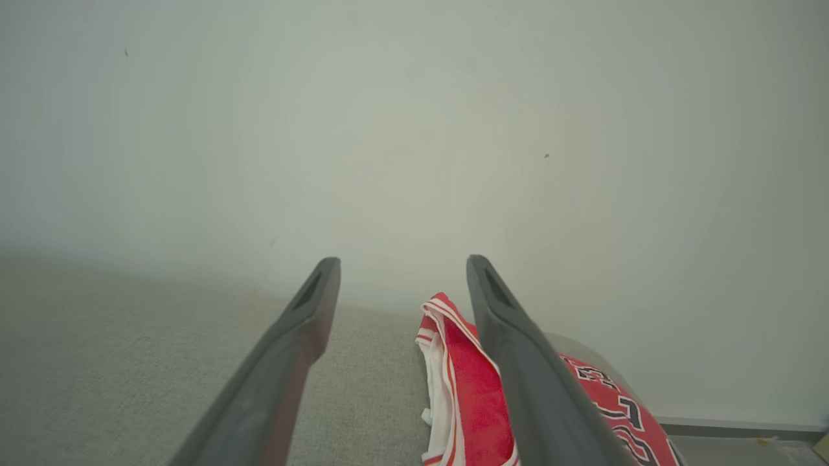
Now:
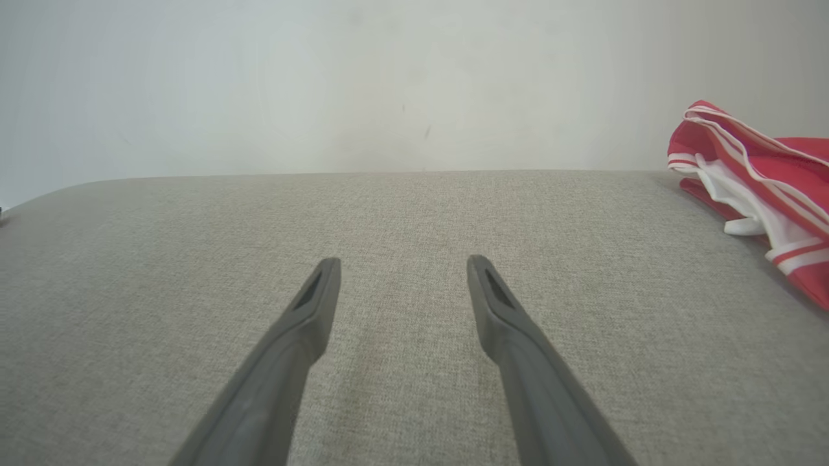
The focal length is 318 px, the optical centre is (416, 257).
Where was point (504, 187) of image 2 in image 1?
hidden
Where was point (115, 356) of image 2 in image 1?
out of view
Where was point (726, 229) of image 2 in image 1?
[422, 415]
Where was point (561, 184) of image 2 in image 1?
[336, 344]
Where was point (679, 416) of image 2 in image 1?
out of view
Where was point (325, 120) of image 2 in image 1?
[168, 220]
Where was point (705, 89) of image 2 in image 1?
[491, 254]
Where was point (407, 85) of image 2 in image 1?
[252, 208]
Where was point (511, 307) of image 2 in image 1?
on the gripper
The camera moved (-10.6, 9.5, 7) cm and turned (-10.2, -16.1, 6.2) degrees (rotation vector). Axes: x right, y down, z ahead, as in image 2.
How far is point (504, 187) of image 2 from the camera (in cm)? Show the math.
In image 1: hidden, so can't triangulate
Estimated depth ≈ 27.7 cm
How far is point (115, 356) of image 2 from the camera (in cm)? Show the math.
In image 1: out of view, so can't triangulate
Estimated depth ≈ 14.8 cm
